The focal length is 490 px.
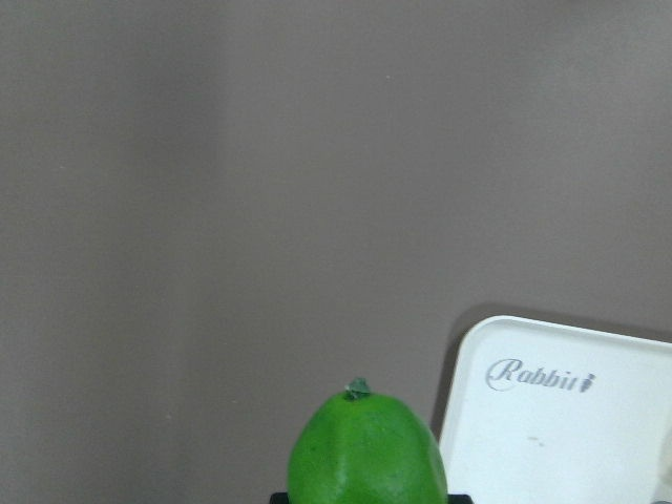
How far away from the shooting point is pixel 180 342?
38.8 cm

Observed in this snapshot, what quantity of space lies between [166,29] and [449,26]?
0.714 feet

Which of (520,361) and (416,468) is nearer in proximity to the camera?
(416,468)

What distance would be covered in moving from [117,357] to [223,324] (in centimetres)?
8.8

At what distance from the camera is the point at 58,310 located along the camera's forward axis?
1.263 ft

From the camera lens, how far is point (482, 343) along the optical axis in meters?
0.39

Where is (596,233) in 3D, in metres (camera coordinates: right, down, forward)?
(0.208, -0.017, 0.390)

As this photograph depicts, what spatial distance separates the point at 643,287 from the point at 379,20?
298mm

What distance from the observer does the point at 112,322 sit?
38.6cm

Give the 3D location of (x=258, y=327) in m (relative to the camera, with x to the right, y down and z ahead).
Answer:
(-0.062, 0.057, 0.389)

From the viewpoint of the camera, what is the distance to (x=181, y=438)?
39.2cm

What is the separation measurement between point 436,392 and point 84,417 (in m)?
0.28

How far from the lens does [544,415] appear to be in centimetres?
39.6

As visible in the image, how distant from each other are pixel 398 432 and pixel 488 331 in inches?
10.69

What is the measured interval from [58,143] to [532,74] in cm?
37.2

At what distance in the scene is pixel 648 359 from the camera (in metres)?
0.40

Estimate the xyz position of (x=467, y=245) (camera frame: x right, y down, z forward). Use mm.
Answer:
(104, -8, 388)

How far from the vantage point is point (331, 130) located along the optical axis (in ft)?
1.25

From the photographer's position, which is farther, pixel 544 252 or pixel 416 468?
pixel 544 252

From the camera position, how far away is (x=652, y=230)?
39.1 cm
